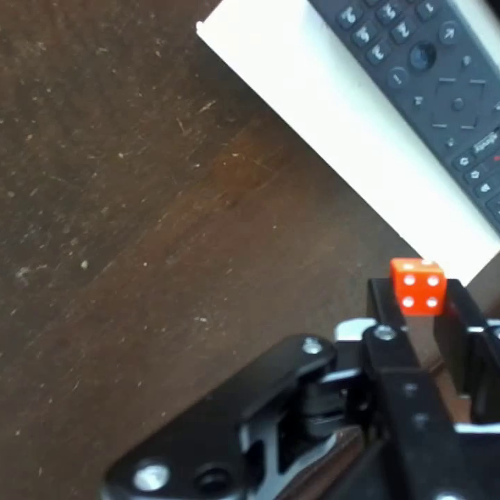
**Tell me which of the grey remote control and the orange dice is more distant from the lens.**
the grey remote control

